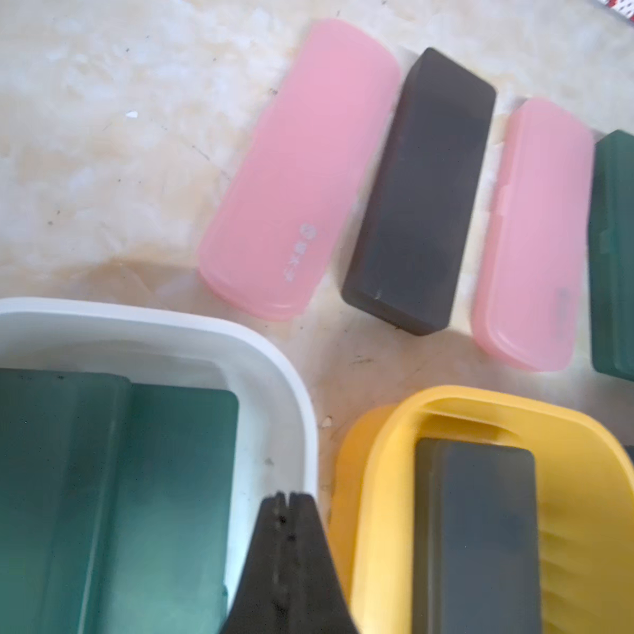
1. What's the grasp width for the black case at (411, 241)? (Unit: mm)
70 mm
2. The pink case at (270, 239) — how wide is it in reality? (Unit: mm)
73 mm
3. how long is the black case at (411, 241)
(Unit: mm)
190 mm
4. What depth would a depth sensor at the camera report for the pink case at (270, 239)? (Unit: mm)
214 mm
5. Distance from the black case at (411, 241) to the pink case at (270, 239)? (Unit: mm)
90 mm
